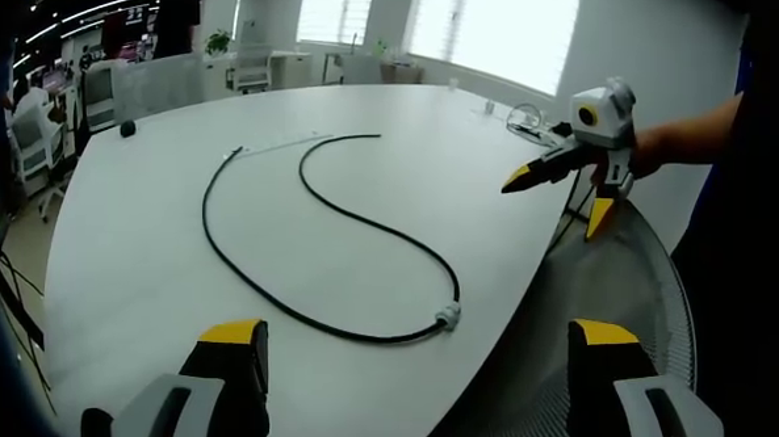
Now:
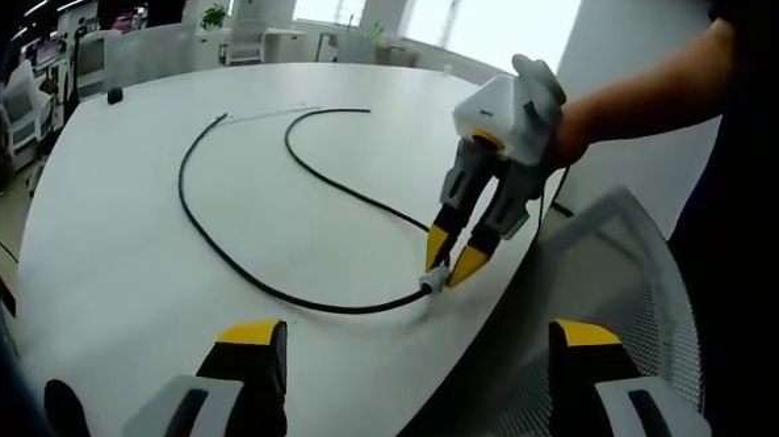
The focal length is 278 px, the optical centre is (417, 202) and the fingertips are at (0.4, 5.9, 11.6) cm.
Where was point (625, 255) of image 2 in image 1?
[628, 271]
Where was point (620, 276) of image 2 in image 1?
[622, 291]
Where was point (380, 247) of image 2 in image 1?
[395, 273]
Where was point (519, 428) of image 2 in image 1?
out of view
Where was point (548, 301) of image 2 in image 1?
[558, 316]
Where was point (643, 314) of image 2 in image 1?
[642, 326]
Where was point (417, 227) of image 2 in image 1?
[426, 251]
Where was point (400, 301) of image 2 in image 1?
[417, 333]
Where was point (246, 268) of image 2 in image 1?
[276, 296]
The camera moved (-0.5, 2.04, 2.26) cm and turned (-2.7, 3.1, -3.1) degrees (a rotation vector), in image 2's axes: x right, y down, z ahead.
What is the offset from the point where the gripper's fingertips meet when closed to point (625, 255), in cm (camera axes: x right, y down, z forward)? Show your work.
Same point in image 1: (628, 271)
Lens distortion: too large to triangulate
Depth ≈ 24.3 cm
Right of the camera ≈ 23.4 cm
Down from the camera ≈ 6.0 cm
From the fingertips = (right, down, depth) − fingertips = (23.4, 6.0, 24.3) − (0.4, 5.9, 11.6) = (23.0, 0.1, 12.7) cm
Is that point where the fingertips would close? no
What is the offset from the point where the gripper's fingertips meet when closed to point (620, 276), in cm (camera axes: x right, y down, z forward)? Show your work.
Same point in image 1: (622, 291)
Lens distortion: too large to triangulate
Depth ≈ 23.2 cm
Right of the camera ≈ 21.9 cm
Down from the camera ≈ 8.0 cm
From the fingertips = (right, down, depth) − fingertips = (21.9, 8.0, 23.2) − (0.4, 5.9, 11.6) = (21.5, 2.1, 11.6) cm
Is that point where the fingertips would close? no
